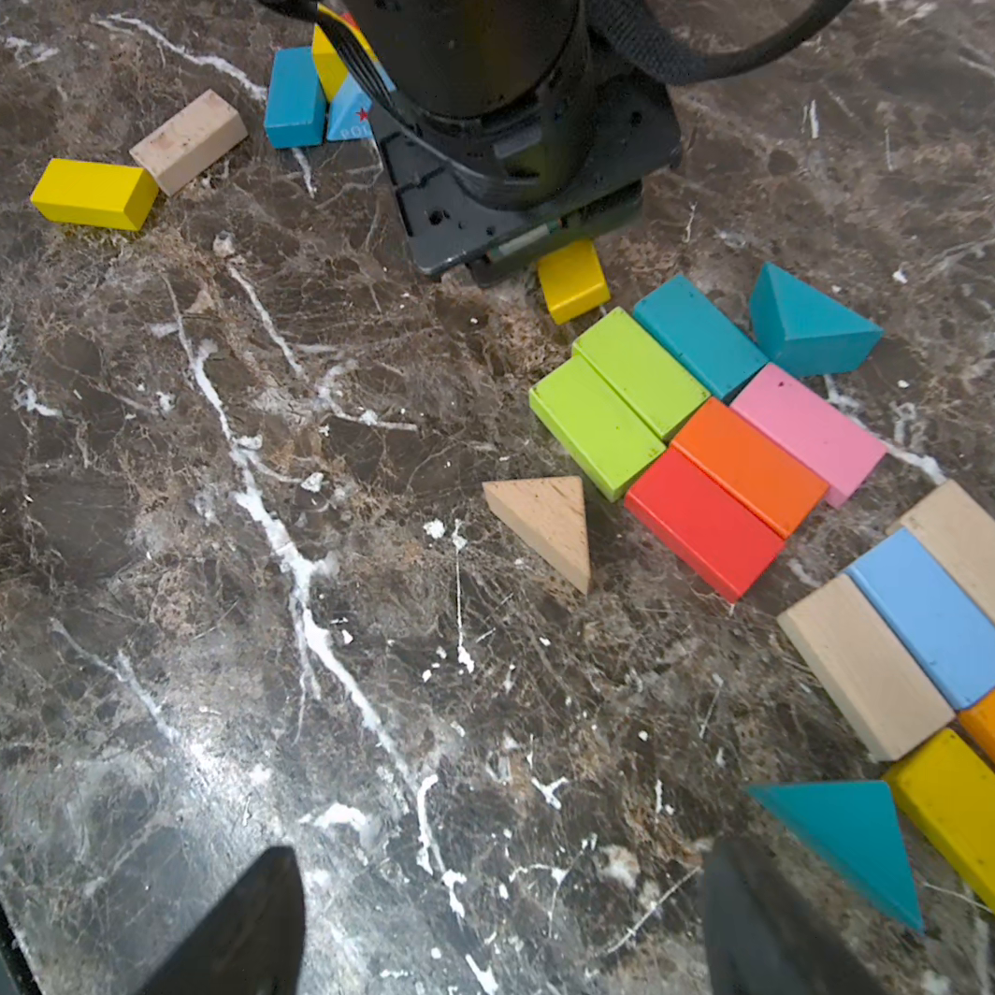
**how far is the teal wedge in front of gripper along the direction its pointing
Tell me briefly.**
Estimated 7.6 cm.

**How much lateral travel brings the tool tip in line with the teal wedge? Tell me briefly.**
Approximately 11.2 cm to the right.

